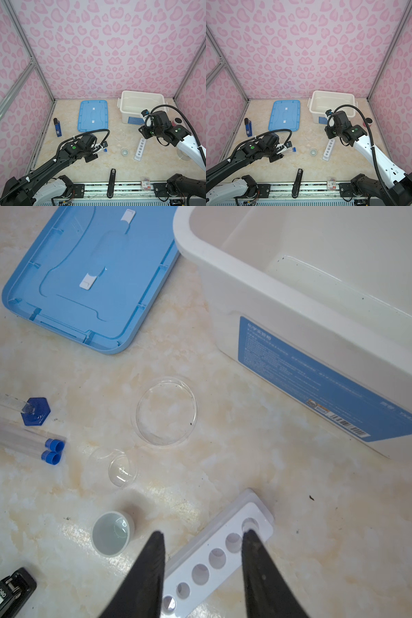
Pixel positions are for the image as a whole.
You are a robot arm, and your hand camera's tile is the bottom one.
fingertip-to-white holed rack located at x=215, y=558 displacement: Right 2 cm, down 14 cm and forward 8 cm
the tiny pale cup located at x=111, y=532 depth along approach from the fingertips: 13 cm
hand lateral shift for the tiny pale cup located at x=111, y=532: Left 10 cm
